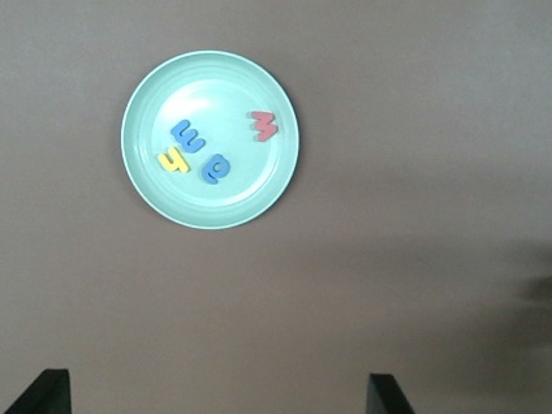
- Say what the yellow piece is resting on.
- The yellow piece is on the light green plate.
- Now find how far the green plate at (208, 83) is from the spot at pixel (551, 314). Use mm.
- The distance of the spot at pixel (551, 314) from the green plate at (208, 83) is about 510 mm.
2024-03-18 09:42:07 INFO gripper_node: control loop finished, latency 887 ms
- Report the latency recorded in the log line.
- 887 ms
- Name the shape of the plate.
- Round
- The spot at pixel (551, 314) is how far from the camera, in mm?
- The distance from the camera to the spot at pixel (551, 314) is 649 mm.
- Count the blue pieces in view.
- Two
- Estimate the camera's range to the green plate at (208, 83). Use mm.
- Along the camera's viewing axis, the green plate at (208, 83) is 566 mm out.
